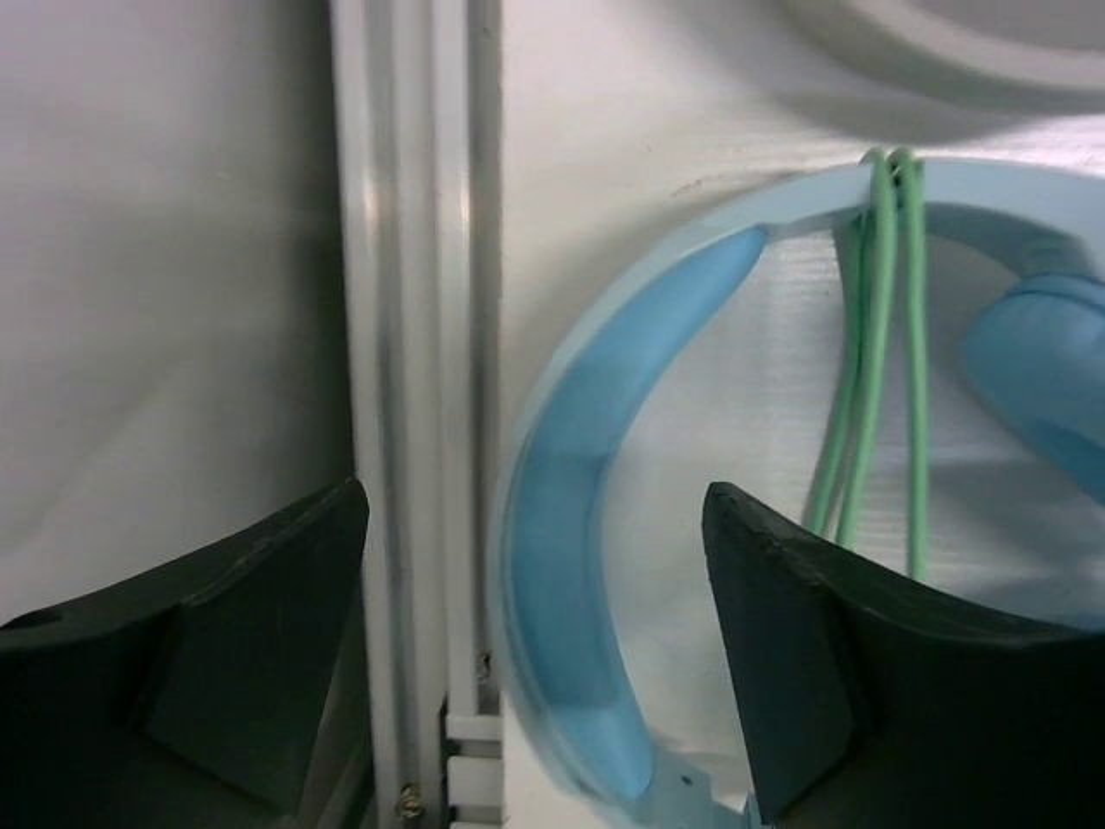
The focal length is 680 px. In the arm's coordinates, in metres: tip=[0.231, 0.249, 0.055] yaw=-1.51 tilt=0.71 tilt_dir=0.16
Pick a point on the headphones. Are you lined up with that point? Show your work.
Headphones: pixel (1033, 349)
Spot straight below the gripper: (537, 472)
Offset right in the picture ≈ 0.106 m
Offset up in the picture ≈ 0.031 m
Picture right, in the arm's axes = (cos(yaw), sin(yaw)) = (cos(-1.51), sin(-1.51)) = (0.061, -0.998)
Picture up, in the arm's axes = (-sin(yaw), cos(yaw)) = (0.998, 0.061)
Move = offset right × picture right + offset up × picture up = 0.106 × (0.061, -0.998) + 0.031 × (0.998, 0.061) = (0.037, -0.104) m
Target = tip + move = (0.231, 0.249) + (0.037, -0.104) = (0.268, 0.145) m
Length of the move = √(0.037² + (-0.104)²) = 0.110 m
Lined up (within 0.02 m)? 0.110 ≥ 0.02, so no
